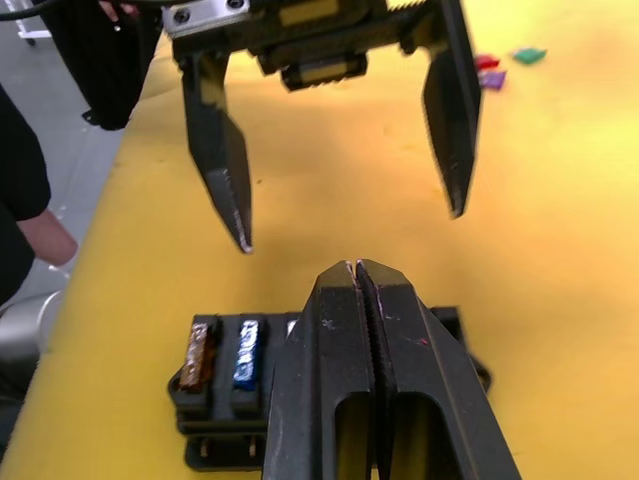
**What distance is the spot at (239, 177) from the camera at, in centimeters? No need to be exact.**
About 14 centimeters.

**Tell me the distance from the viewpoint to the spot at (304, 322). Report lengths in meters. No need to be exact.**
About 0.07 meters.

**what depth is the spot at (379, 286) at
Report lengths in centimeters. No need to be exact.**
About 8 centimeters.

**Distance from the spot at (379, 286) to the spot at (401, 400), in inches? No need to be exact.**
About 1 inch.

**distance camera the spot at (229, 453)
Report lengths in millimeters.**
About 127 millimeters.

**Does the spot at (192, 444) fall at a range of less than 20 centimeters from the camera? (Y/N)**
Y.

